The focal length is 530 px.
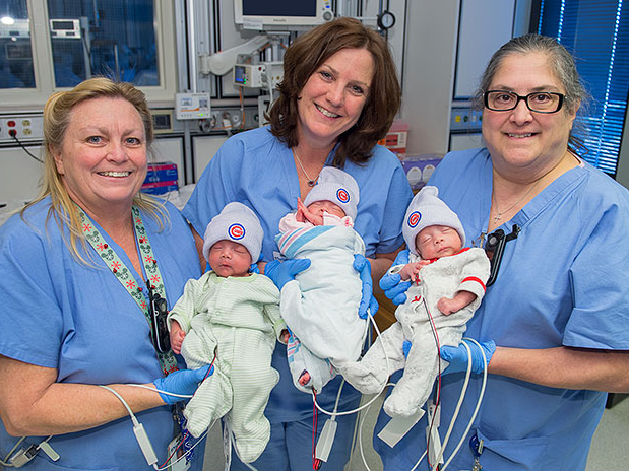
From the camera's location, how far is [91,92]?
121 centimetres

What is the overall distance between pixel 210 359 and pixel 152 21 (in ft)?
8.89

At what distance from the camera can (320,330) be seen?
4.14ft

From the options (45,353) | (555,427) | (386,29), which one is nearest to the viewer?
(45,353)

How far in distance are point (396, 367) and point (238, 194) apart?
2.25 feet

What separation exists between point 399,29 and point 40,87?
239 centimetres

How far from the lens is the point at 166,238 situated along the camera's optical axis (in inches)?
55.9

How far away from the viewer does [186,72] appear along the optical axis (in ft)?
10.5

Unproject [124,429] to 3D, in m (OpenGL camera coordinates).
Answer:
(-0.44, -0.45, -1.24)

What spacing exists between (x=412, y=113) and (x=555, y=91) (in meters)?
2.71

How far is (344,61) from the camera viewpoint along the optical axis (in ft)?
4.93

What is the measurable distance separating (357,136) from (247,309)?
652 millimetres

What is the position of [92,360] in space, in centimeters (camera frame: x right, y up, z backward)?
(-48, -27, -116)

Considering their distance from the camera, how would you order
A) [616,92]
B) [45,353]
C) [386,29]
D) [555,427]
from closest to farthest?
[45,353]
[555,427]
[616,92]
[386,29]

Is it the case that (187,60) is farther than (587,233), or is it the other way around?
(187,60)

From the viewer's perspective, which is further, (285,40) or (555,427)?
(285,40)

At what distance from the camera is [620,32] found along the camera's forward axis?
303 centimetres

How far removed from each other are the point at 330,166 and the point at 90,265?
0.74 meters

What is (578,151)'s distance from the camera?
4.61 feet

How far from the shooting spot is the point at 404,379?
1222 mm

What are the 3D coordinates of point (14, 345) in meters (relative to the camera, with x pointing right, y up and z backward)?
(-0.60, -0.22, -1.07)

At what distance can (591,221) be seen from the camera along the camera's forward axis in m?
1.18

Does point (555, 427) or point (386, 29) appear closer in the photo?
point (555, 427)
